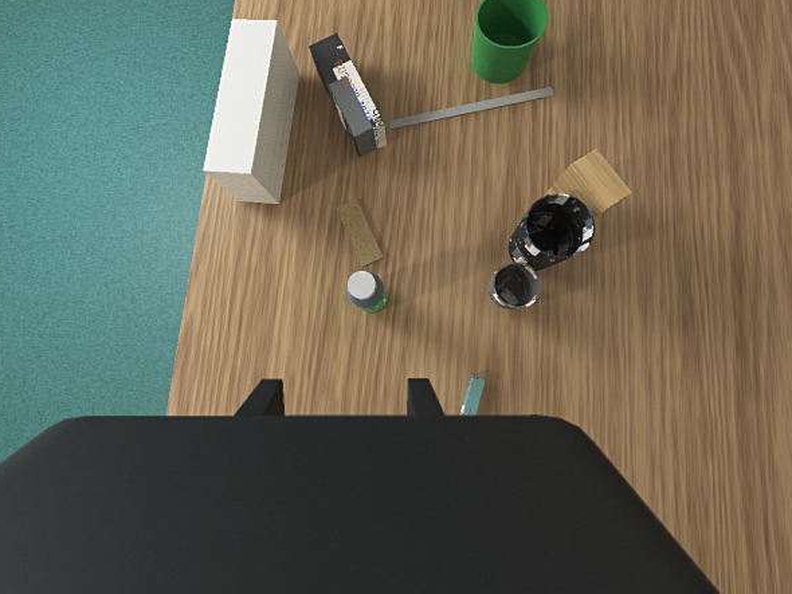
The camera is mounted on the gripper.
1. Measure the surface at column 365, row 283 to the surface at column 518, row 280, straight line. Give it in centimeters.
22.0 centimeters
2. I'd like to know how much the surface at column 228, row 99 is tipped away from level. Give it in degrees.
0 deg
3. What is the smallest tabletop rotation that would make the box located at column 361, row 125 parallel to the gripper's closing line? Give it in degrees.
66 deg
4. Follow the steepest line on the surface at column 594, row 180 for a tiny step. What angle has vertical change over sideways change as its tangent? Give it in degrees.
1 deg
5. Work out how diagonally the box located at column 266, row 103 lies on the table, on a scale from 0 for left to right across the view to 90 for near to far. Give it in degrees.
84 deg
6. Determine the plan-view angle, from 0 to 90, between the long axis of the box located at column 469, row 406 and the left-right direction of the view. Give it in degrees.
73 deg
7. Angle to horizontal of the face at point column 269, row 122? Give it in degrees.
90 deg
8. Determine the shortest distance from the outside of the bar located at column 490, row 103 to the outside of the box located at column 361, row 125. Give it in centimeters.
1.5 centimeters
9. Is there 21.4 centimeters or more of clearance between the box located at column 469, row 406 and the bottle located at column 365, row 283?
Nope
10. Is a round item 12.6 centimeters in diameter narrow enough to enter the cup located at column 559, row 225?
Nope
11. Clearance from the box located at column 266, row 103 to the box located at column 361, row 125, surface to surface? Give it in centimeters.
2.9 centimeters
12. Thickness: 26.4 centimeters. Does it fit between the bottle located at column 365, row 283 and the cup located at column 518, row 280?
Nope
